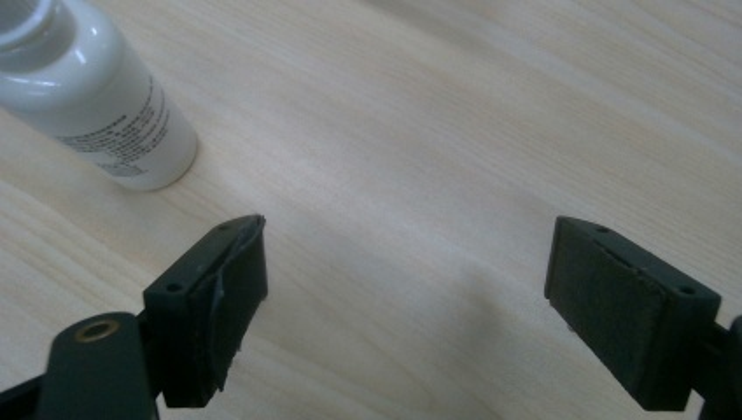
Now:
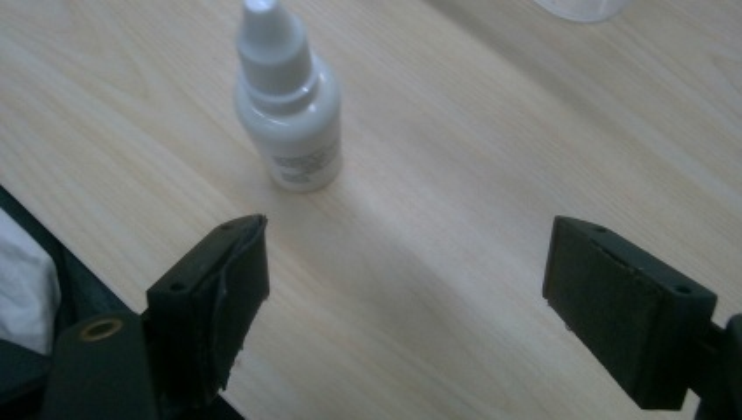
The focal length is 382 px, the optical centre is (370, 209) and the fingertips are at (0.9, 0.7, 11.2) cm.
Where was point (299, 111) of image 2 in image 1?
[57, 60]
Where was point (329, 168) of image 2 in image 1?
[170, 153]
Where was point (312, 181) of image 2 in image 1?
[149, 171]
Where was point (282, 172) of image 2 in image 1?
[97, 163]
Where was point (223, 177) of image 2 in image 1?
[53, 189]
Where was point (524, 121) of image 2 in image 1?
[408, 70]
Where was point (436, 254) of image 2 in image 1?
[323, 235]
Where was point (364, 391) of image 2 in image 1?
out of view
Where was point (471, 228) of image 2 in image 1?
[361, 198]
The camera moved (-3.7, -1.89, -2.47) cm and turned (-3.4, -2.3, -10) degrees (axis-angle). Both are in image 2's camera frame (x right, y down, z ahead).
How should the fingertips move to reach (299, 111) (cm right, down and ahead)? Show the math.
Match in image 1: (57, 60)
Lens distortion: small
Corrected for the turn = (57, 60) rotated by (3.4, 2.3, 10) degrees = (105, -13)
Shift in x = 105 - 299 = -194 px
Pixels from centre = 105 - 370 = -265 px
Depth = (focal length * move right - pixels from centre * move ahead) / shift = (382 * (-3.7) - (-265) * (-2.47)) / (-194) = (-1413.4 - 654.55) / (-194) = -2067.95 / (-194) = 10.7 cm
Right of the camera = (x - centre x) * depth / focal length = (299 - 370) * 10.7 / 382 = -2.0 cm
Down from the camera = (y - centre y) * depth / focal length = (111 - 209) * 10.7 / 382 = -2.7 cm
Offset = (right, down, depth) - fingertips = (-2.0, -2.7, 10.7) - (0.9, 0.7, 11.2) = (-2.9, -3.4, -0.5) cm
Would closing now pinch that exact spot? no
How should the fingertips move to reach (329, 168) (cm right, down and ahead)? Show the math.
Match in image 1: (170, 153)
Lens distortion: small
Corrected for the turn = (170, 153) rotated by (3.4, 2.3, 10) degrees = (201, 99)
Shift in x = 201 - 329 = -128 px
Pixels from centre = 201 - 370 = -169 px
Depth = (focal length * move right - pixels from centre * move ahead) / shift = (382 * (-3.7) - (-169) * (-2.47)) / (-128) = (-1413.4 - 417.43) / (-128) = -1830.83 / (-128) = 14.3 cm
Right of the camera = (x - centre x) * depth / focal length = (329 - 370) * 14.3 / 382 = -1.5 cm
Down from the camera = (y - centre y) * depth / focal length = (168 - 209) * 14.3 / 382 = -1.5 cm
Offset = (right, down, depth) - fingertips = (-1.5, -1.5, 14.3) - (0.9, 0.7, 11.2) = (-2.4, -2.2, 3.1) cm
Would closing now pinch that exact spot? no
